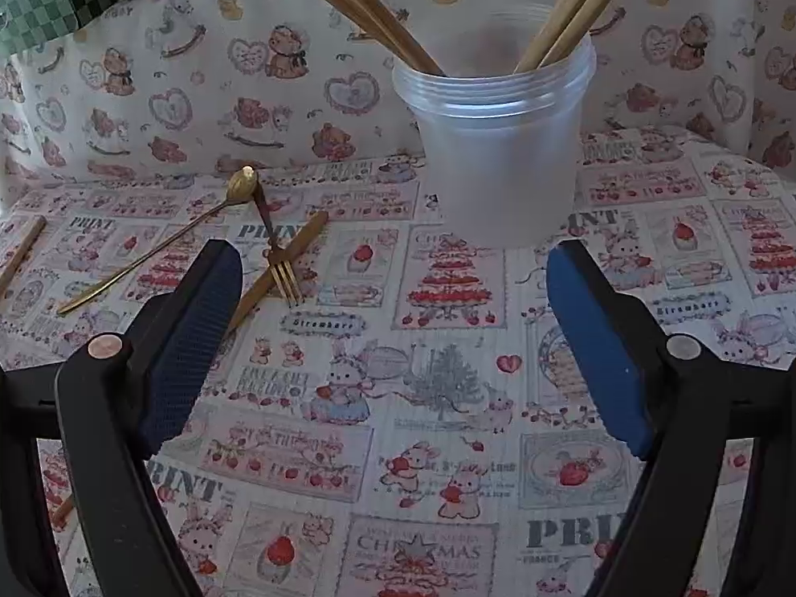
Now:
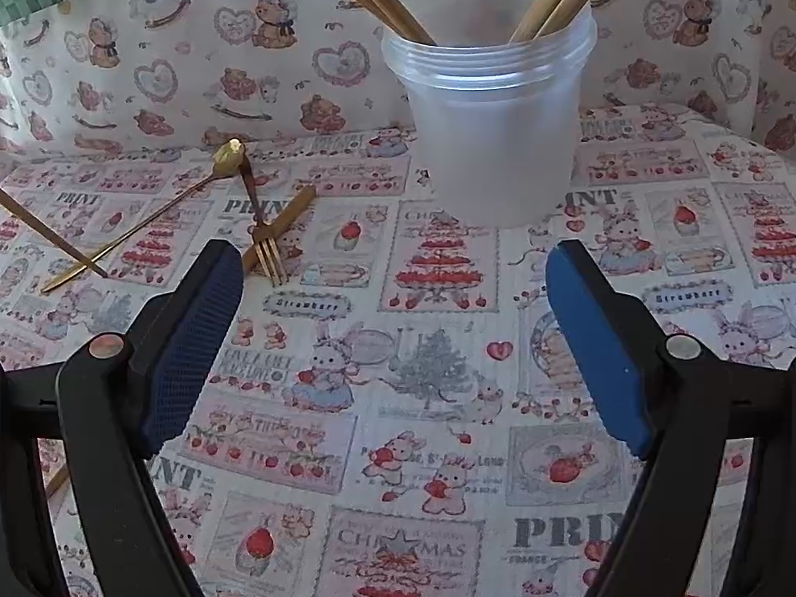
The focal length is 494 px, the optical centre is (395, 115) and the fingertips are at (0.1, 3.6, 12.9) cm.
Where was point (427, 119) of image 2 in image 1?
[435, 146]
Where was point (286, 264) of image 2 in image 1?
[301, 285]
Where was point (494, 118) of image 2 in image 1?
[499, 144]
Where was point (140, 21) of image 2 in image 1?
[156, 51]
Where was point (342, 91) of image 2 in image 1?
[353, 119]
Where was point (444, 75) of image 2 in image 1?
[452, 104]
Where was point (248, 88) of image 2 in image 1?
[261, 117]
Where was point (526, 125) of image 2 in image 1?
[530, 150]
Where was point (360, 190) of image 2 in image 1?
[371, 214]
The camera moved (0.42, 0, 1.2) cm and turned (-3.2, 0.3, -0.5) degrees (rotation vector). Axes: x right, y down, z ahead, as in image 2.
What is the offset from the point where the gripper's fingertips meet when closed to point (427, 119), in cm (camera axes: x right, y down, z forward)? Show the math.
Match in image 1: (435, 146)
Lens distortion: small
With the camera's turn undone = (435, 146) rotated by (3.2, -0.3, 0.5) degrees = (432, 119)
Shift in x = 432 - 427 = 5 px, too small to triangulate
Depth by eye ≈ 21.7 cm
Right of the camera = (x - centre x) · depth / focal length = (427 - 395) · 21.7 / 494 = 1.4 cm
Down from the camera = (y - centre y) · depth / focal length = (119 - 115) · 21.7 / 494 = 0.2 cm
From the fingertips = (right, down, depth) - fingertips = (1.4, 0.2, 21.7) - (0.1, 3.6, 12.9) = (1.3, -3.4, 8.8) cm
Would the fingertips close on that exact spot? no
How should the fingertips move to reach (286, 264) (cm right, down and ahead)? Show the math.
Match in image 1: (301, 285)
Lens distortion: small
With the camera's turn undone = (301, 285) rotated by (3.2, -0.3, 0.5) degrees = (299, 254)
Shift in x = 299 - 286 = 13 px
Pixels from centre = 299 - 395 = -96 px
Depth = (focal length · move right - pixels from centre · move ahead) / shift = (494 · 0.42 - (-96) · 1.2) / 13 = (207.48 - (-115.2)) / 13 = 322.68 / 13 = 24.8 cm
Right of the camera ≈ -5.7 cm
Down from the camera ≈ 7.8 cm
From the fingertips = (right, down, depth) - fingertips = (-5.7, 7.8, 24.8) - (0.1, 3.6, 12.9) = (-5.8, 4.2, 11.9) cm
Would the fingertips close on that exact spot? no
